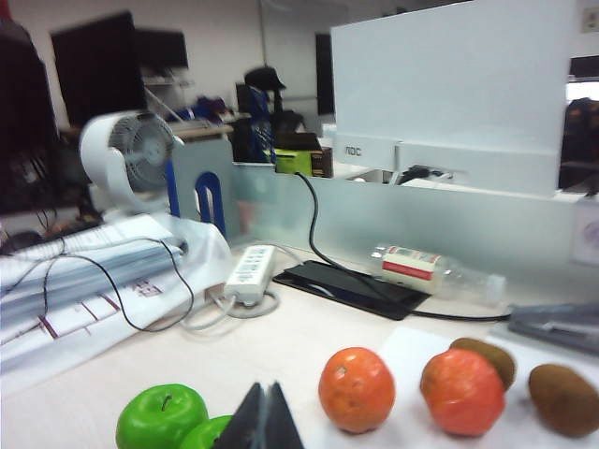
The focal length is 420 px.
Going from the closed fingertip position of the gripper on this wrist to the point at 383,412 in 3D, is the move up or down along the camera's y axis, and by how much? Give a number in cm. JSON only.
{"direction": "down", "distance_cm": 13.9}

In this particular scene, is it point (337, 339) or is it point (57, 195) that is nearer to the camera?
point (337, 339)

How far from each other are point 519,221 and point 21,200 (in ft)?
4.150

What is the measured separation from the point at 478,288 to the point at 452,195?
0.146 m

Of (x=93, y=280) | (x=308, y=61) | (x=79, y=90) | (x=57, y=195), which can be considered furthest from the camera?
(x=308, y=61)

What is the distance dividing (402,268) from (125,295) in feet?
1.462

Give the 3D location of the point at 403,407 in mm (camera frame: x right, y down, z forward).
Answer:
(104, 194, 450)

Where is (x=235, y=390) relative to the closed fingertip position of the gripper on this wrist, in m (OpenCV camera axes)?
(-0.072, 0.158, 0.402)

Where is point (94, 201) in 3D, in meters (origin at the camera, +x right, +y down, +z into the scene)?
(-0.606, -0.062, 1.234)

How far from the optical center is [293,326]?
62.2cm

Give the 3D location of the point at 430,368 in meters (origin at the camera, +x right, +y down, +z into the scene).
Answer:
(0.121, 0.139, 0.411)

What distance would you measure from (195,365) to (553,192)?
23.56 inches

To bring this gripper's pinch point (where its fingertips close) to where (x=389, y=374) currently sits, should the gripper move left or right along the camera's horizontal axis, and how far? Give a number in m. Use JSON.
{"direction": "right", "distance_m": 0.091}

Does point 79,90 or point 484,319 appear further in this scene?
point 79,90

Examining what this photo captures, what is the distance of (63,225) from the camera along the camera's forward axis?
44.46 inches

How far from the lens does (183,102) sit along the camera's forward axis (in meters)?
4.361

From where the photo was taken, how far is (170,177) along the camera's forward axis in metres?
0.881

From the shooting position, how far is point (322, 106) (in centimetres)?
369.9

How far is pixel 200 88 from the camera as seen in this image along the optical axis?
4545 millimetres

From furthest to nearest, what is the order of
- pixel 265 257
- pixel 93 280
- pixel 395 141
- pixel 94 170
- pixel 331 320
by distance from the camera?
pixel 94 170, pixel 395 141, pixel 265 257, pixel 93 280, pixel 331 320

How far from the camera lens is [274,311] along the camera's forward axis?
0.670 m

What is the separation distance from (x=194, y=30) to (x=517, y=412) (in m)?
4.733

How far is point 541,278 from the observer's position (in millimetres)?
612

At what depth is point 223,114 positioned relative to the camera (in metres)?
4.657

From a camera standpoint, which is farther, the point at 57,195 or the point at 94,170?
the point at 57,195

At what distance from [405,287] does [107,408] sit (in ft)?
1.476

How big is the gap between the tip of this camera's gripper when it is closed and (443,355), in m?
0.360
